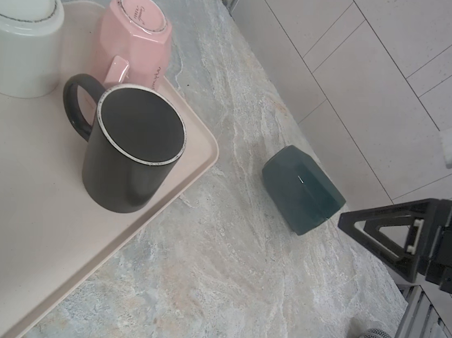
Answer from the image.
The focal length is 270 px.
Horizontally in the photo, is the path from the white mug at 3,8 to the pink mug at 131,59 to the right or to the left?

Right.

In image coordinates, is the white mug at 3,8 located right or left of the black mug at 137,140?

Left.

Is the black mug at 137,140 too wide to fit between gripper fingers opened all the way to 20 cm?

No.

